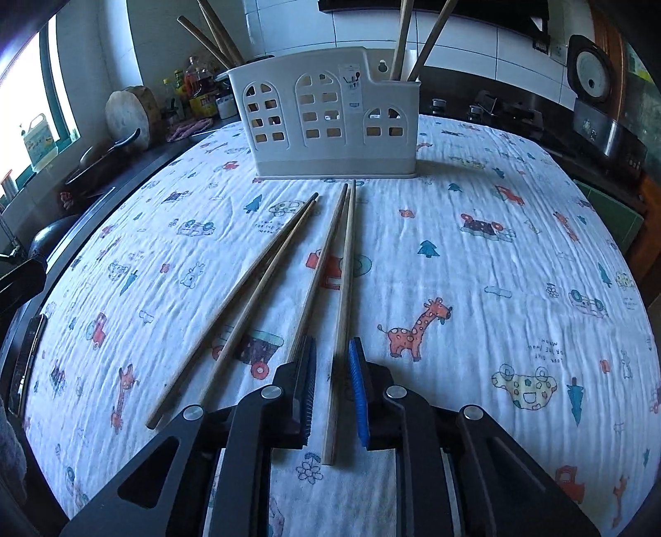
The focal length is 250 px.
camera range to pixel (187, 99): 66.6 cm
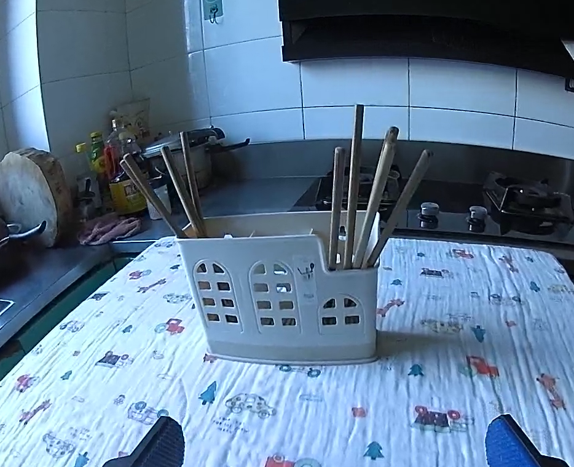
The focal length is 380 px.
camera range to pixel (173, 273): 63.4 cm
